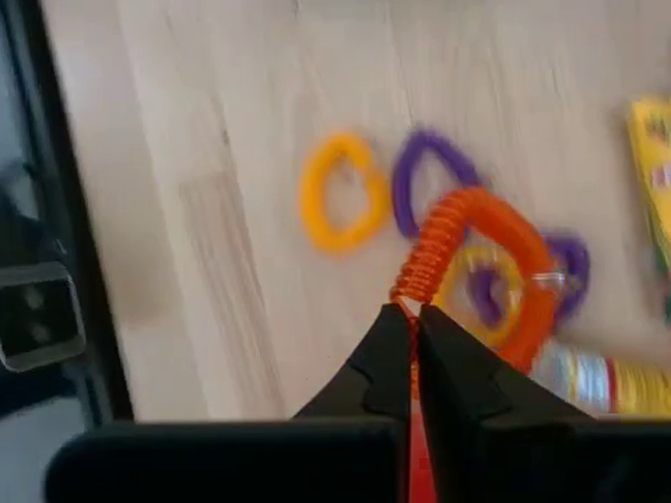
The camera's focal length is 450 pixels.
how far away is point (245, 125) from the camera in this shot

Around 236 millimeters

how far away is point (59, 169) from the camera in this shot

Around 263 millimeters

how far away is point (249, 429) from the camera in this shot

Around 36 millimeters

how far away is point (538, 252) from the camera in this shot

Around 130 millimeters

how far away is point (83, 410) from the camera in this shot

Around 265 millimeters

how far away is point (122, 296) from the camera in this shot

Around 263 millimeters

